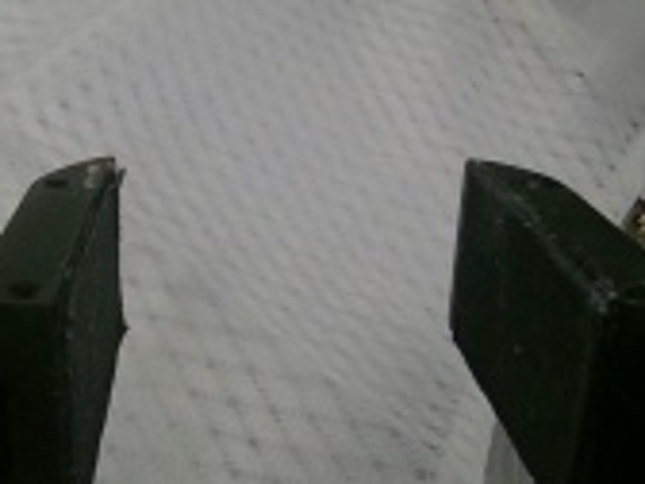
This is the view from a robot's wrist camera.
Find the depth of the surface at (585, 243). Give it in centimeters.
8.8 cm
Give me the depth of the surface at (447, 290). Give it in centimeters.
20.0 cm
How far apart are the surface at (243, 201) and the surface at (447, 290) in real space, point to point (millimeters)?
52 mm
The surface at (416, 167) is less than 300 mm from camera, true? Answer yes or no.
yes
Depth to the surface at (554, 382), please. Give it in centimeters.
8.6 cm
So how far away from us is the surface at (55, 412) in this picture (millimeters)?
75 mm
